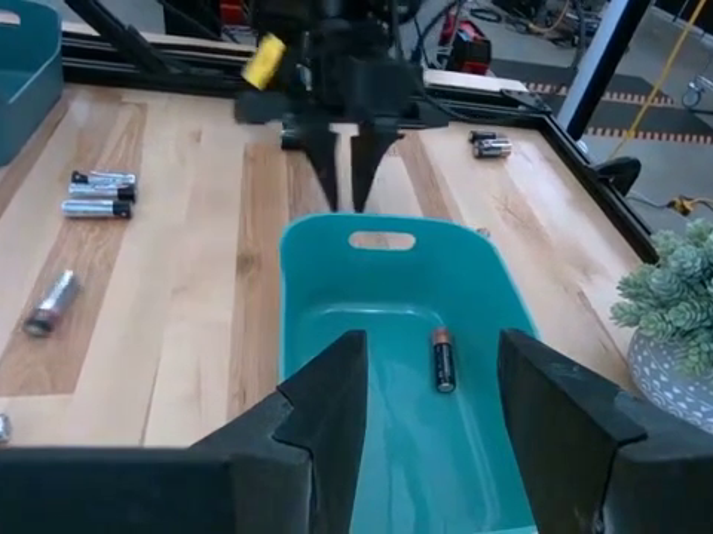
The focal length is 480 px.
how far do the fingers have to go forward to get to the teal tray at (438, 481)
About 12.4 cm, forward only.
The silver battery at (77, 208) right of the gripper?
no
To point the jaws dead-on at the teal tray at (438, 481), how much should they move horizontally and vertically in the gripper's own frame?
Move the gripper 2.2 cm right and 15.9 cm down.
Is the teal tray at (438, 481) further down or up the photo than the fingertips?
The teal tray at (438, 481) is further down in the photo.
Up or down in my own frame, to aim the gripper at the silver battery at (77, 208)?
It's down in the gripper's frame.
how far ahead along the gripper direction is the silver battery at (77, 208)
The silver battery at (77, 208): 27.8 cm.
